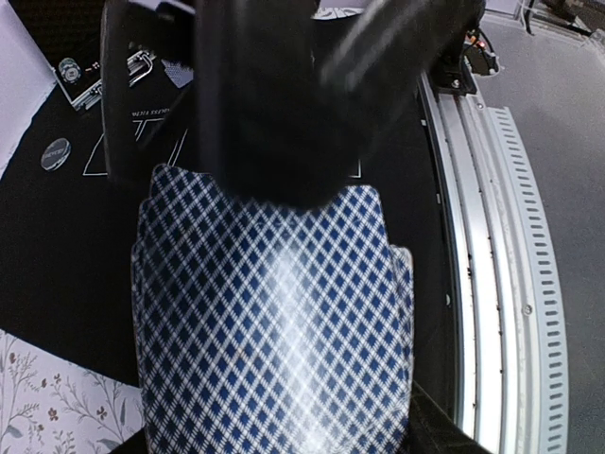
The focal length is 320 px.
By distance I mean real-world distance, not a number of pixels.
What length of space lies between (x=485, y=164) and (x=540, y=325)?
197mm

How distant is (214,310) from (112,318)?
30.5cm

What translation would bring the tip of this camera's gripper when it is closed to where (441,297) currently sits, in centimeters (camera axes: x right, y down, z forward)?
(12.7, 1.5, 17.1)

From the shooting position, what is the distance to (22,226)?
359mm

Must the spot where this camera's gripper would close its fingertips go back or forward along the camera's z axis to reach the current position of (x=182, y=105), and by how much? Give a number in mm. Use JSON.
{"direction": "forward", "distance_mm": 26}

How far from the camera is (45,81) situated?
0.509m

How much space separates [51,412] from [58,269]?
0.178 m

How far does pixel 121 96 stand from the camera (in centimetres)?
10.0

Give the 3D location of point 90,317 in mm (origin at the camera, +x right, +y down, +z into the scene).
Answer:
(-232, 104, 295)

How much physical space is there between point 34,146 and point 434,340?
0.669m

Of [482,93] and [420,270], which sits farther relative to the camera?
[482,93]

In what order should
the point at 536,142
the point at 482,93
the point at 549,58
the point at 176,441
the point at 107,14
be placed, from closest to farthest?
the point at 176,441 → the point at 107,14 → the point at 536,142 → the point at 482,93 → the point at 549,58

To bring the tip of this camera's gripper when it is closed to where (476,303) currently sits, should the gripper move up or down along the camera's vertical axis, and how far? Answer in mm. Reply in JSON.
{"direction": "down", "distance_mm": 26}

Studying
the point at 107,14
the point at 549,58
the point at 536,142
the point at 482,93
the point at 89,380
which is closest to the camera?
the point at 107,14

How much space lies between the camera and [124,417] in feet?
0.814

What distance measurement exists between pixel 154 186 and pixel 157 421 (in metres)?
0.050

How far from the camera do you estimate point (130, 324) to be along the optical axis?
29.0 centimetres

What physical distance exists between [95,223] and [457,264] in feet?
1.366

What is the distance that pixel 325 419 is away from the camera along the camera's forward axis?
0.060 meters

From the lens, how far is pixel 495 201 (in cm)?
31.7

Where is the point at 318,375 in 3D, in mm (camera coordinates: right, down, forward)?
(4, 32, 64)

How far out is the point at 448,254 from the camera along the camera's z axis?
299 millimetres

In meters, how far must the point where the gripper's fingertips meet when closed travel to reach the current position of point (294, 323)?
0.040

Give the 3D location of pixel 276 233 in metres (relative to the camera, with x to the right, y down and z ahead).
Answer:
(-0.005, 0.002, 0.074)

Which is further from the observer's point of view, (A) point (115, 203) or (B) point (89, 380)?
(A) point (115, 203)

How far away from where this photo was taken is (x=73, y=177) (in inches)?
15.21
